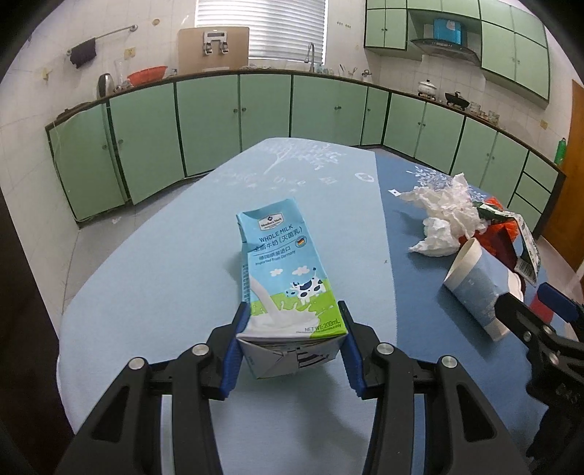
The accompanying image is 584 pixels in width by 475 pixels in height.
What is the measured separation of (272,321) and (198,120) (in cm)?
150.3

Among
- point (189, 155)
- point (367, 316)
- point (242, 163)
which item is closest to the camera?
point (367, 316)

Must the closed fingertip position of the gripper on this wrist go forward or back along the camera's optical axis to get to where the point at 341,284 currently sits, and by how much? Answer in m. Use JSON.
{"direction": "forward", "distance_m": 0.042}

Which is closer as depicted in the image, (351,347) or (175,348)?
(351,347)

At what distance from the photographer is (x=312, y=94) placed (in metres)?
1.485

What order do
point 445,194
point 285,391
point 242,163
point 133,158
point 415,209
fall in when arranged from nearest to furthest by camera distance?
point 285,391
point 445,194
point 415,209
point 242,163
point 133,158

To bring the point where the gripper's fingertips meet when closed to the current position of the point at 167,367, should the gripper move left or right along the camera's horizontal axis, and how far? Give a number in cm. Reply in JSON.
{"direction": "left", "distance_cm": 4.7}

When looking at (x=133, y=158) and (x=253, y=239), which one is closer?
(x=253, y=239)

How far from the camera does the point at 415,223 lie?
24.7 cm

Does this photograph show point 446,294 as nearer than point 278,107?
Yes

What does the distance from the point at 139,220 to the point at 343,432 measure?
139.9 centimetres

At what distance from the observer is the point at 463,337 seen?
0.130 meters

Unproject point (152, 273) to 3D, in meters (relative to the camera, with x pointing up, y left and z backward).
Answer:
(-0.022, 0.124, -0.170)

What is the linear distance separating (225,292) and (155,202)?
1397 mm

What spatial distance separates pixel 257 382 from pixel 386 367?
0.081 metres

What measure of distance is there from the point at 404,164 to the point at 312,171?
0.753 feet

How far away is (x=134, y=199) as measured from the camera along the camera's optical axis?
115.1 centimetres

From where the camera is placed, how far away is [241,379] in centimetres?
11.4

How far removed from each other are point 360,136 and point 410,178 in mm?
2060

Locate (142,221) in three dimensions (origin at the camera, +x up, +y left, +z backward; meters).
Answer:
(0.161, 0.869, -1.085)

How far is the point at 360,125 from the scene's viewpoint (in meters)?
1.968

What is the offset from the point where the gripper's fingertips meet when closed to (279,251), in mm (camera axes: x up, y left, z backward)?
(33, 8, -11)

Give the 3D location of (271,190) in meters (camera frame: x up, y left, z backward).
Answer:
(0.075, 0.027, -0.283)

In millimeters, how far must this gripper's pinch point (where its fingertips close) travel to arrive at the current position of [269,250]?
39

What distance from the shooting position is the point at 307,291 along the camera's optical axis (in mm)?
116

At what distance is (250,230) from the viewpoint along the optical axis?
15.5 centimetres

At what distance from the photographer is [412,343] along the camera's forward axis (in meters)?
0.132
